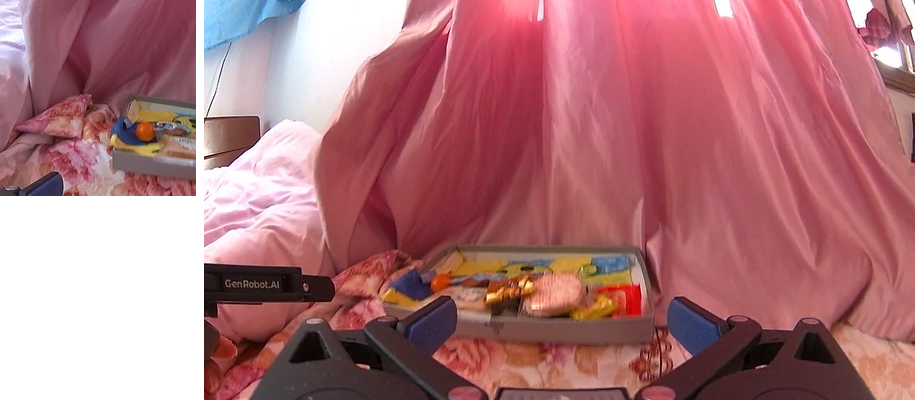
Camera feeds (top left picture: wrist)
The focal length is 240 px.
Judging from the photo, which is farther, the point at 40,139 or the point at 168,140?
the point at 40,139

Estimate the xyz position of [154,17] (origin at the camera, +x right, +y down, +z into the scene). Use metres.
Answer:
(0.131, -0.199, 0.552)

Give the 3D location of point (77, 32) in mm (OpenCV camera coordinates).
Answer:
(-43, -128, 459)

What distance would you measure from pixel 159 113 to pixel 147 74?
0.12 m

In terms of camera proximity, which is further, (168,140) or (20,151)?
(20,151)

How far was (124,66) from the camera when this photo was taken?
0.56 metres

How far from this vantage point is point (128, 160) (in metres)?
0.33

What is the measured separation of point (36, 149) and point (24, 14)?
0.22 metres

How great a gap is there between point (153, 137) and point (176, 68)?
223 mm

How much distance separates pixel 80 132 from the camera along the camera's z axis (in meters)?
0.41

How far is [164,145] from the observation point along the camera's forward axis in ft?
1.06

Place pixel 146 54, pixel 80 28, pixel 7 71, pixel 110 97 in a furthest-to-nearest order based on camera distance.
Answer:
pixel 146 54, pixel 110 97, pixel 80 28, pixel 7 71

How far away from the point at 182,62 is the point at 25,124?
1.290 feet

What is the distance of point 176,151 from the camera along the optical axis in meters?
0.31

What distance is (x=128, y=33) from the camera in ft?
1.56

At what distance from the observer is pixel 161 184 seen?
0.34 metres

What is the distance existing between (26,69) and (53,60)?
51 millimetres

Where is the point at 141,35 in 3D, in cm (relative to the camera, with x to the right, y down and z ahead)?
(10.1, -15.3, 56.0)

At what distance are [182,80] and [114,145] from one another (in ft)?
1.02

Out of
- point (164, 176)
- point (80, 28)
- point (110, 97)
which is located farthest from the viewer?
point (110, 97)

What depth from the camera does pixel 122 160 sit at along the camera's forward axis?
1.076 ft

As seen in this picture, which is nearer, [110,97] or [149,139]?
[149,139]

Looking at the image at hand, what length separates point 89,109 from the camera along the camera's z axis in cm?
49.8
